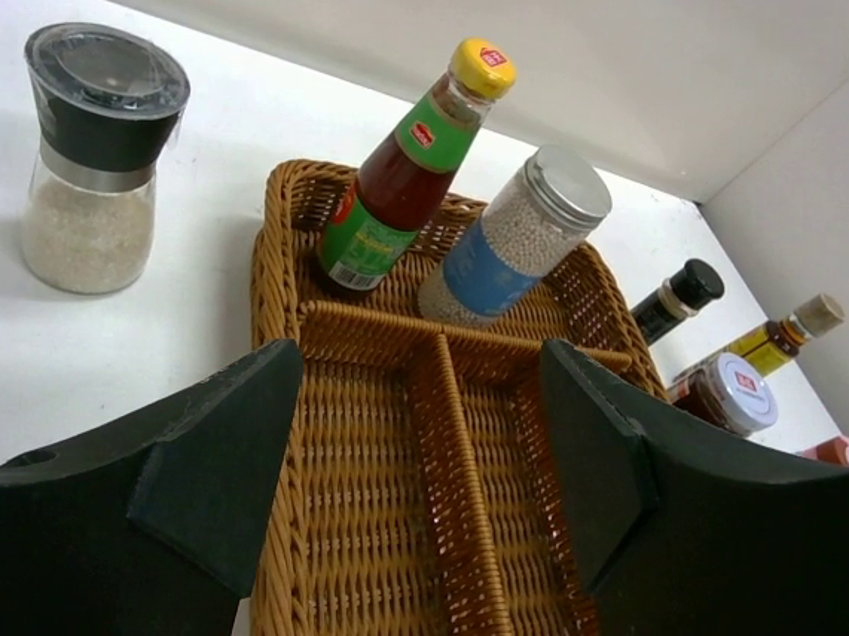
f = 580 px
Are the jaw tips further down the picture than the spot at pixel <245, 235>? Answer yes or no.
Yes.
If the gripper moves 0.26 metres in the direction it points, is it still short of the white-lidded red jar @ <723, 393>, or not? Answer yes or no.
No.
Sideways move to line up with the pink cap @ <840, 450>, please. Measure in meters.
Right: 0.302 metres.
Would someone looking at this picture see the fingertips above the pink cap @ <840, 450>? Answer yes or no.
Yes.
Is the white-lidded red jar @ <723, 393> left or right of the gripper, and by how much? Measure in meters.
Right: 0.213 metres.
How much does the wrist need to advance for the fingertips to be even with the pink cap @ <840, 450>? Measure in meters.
0.093 metres.
